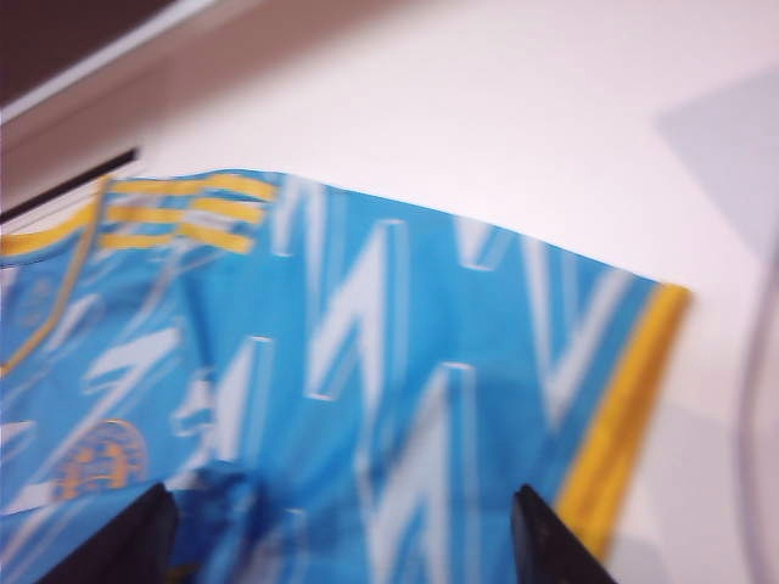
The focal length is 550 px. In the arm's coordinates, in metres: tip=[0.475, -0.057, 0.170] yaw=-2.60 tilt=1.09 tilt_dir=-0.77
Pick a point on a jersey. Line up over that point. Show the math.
Jersey: pixel (342, 370)
Where the gripper would land: (535, 548)
Error right in the image ~ -0.085 m
Error up in the image ~ 0.077 m
Image right, in the arm's axes = (cos(yaw), sin(yaw)) = (cos(-2.60), sin(-2.60)) = (-0.857, -0.516)
Image up, in the arm's axes = (-sin(yaw), cos(yaw)) = (0.516, -0.857)
Move = error right * image right + error up * image up = -0.085 * (-0.857, -0.516) + 0.077 * (0.516, -0.857) = (0.113, -0.022) m
New position = tip + move = (0.475, -0.057) + (0.113, -0.022) = (0.588, -0.079) m
Distance to move = sqrt(0.113**2 + (-0.022)**2) = 0.115 m
Already lined up (within 0.02 m)? 0.115 >= 0.02, so no
